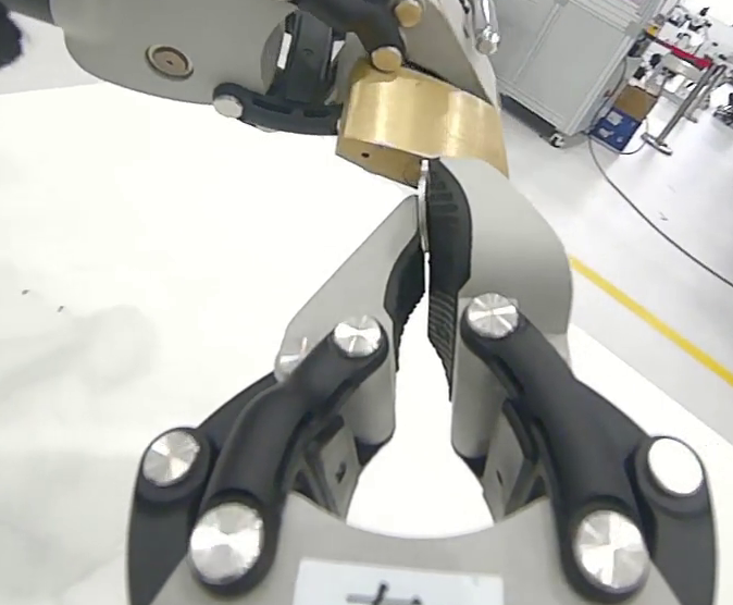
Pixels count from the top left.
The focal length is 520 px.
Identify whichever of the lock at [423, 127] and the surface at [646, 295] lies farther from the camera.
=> The surface at [646, 295].
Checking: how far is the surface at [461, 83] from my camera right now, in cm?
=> About 14.1 cm.
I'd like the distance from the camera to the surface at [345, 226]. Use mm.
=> About 467 mm.
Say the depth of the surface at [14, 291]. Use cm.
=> About 31.4 cm.
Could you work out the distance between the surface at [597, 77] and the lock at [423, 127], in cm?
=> About 335.6 cm.
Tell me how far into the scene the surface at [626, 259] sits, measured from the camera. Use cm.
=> About 236.3 cm.
